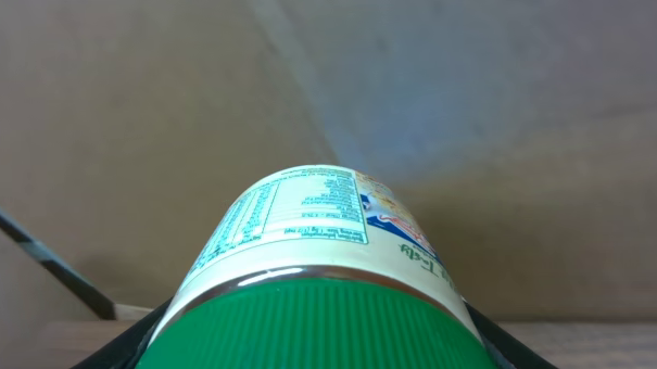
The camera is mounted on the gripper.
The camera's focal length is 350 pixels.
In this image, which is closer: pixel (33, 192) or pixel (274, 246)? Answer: pixel (274, 246)
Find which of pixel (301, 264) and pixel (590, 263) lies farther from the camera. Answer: pixel (590, 263)
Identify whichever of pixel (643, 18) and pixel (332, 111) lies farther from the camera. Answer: pixel (332, 111)
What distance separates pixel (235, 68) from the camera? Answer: approximately 194 millimetres
